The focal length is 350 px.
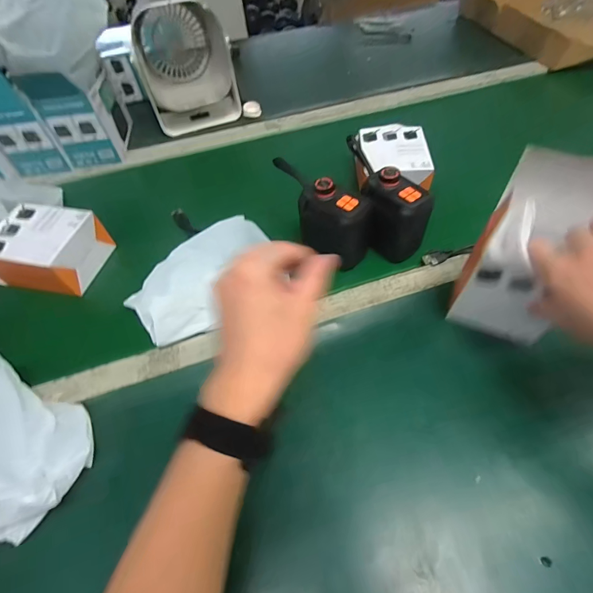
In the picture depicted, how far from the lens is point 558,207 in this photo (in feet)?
1.002

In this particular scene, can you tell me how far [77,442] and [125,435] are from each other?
4.5 cm

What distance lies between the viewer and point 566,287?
10.30 inches

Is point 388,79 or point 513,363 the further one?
point 388,79

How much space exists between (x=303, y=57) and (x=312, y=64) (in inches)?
1.40

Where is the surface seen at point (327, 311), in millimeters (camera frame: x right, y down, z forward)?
(40, 21, 433)

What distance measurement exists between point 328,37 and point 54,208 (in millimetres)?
937

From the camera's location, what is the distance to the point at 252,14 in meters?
2.257

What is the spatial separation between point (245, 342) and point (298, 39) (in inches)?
43.78

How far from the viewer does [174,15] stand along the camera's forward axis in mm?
666

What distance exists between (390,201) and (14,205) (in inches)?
19.57

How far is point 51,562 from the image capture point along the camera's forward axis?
0.962 ft

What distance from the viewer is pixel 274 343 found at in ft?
0.770

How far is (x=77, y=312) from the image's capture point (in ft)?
1.655

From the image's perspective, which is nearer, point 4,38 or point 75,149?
point 4,38

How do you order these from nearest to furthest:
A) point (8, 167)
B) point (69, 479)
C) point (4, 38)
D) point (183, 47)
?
point (69, 479) < point (4, 38) < point (8, 167) < point (183, 47)

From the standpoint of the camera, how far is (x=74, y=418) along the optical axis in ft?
1.124

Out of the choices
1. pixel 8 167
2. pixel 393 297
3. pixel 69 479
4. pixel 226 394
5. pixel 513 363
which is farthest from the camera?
pixel 8 167

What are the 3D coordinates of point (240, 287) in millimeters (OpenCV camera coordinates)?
(-37, -4, 237)

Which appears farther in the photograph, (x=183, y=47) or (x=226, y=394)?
(x=183, y=47)

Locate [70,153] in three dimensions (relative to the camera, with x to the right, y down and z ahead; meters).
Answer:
(-0.384, -0.240, 0.639)

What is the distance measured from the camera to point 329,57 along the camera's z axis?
42.83 inches

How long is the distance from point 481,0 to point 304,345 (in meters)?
1.116
